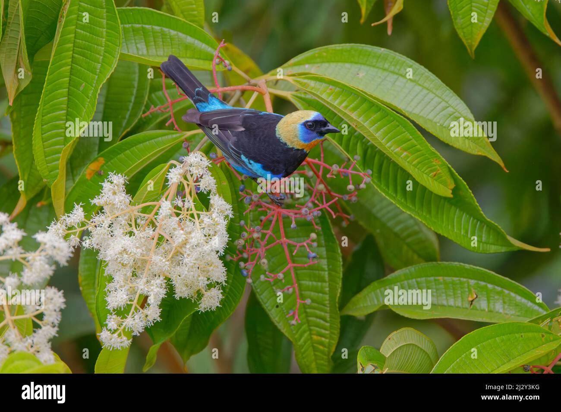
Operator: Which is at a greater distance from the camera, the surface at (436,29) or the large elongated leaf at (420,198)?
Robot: the surface at (436,29)
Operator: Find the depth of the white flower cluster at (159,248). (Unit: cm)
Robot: ~44.0 cm
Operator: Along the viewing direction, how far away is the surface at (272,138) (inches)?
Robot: ~18.3 in
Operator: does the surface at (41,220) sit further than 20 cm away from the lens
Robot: yes
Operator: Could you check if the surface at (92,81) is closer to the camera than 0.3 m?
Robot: no
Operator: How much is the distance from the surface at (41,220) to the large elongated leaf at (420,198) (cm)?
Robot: ~26.0 cm
